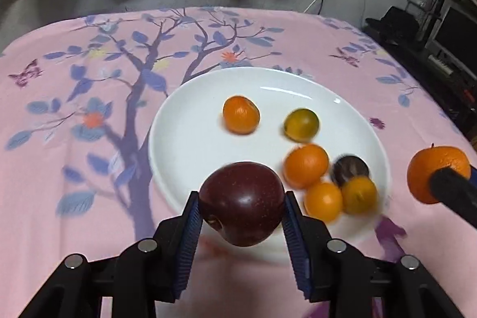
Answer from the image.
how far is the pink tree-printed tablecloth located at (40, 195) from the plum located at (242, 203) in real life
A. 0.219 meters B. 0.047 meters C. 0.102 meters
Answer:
A
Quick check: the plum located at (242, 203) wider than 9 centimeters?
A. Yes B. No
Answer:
B
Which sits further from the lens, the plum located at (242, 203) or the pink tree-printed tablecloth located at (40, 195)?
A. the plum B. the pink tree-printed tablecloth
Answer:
B
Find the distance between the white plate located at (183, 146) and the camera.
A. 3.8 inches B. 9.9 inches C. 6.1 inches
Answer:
B
